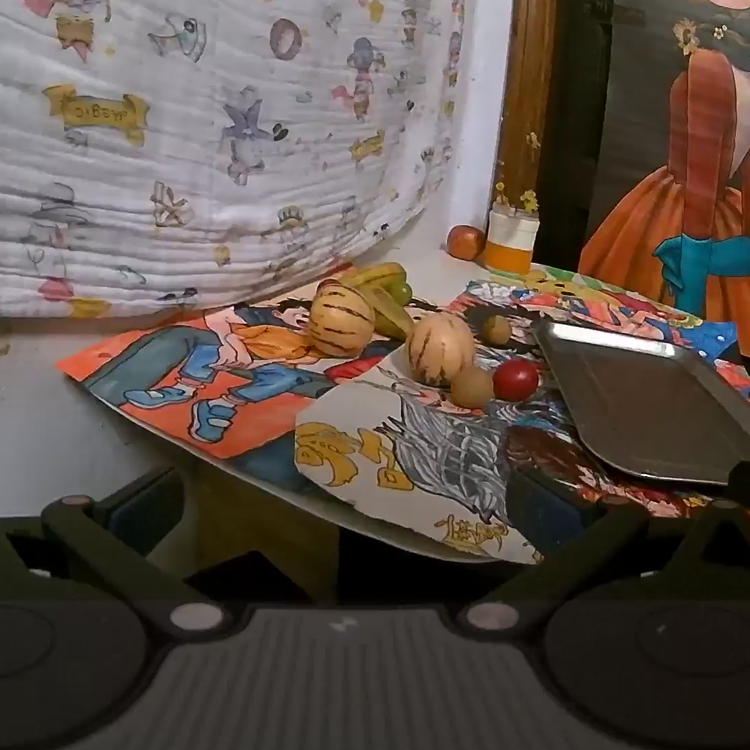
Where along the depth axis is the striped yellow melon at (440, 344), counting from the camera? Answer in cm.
33.5cm
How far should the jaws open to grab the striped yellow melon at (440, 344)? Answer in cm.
4.7cm
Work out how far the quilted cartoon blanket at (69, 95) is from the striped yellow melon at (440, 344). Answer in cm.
27.8cm
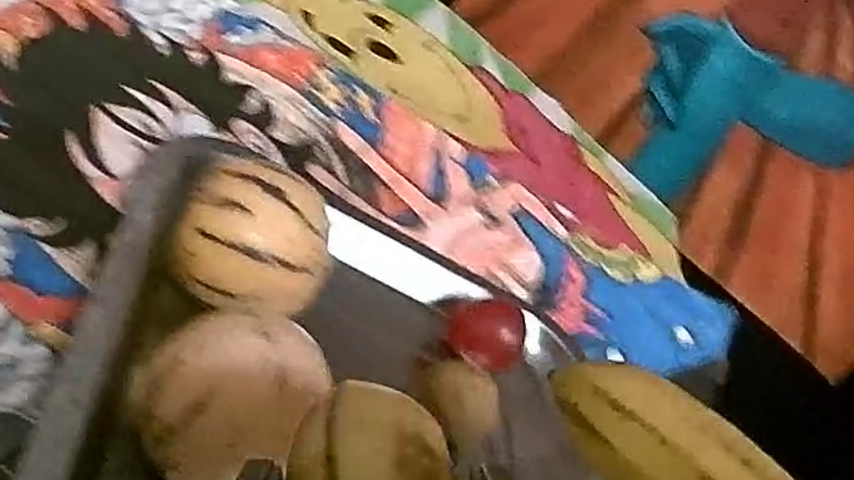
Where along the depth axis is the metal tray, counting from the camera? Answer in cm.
21.9cm
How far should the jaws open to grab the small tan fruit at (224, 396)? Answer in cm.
5.2cm
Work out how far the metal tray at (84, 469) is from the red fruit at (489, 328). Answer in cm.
18.3cm
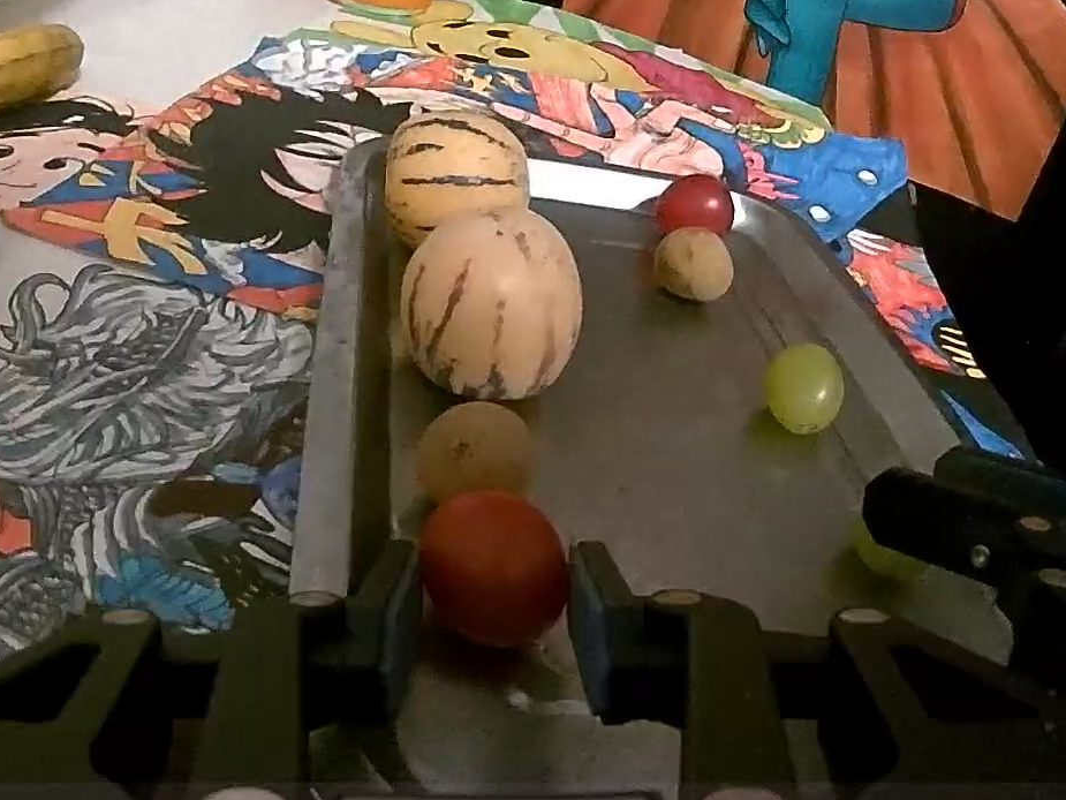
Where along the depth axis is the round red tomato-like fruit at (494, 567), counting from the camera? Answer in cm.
14.9cm
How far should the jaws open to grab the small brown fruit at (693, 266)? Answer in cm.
2.9cm
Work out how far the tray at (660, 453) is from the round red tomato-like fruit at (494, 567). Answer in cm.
10.0cm
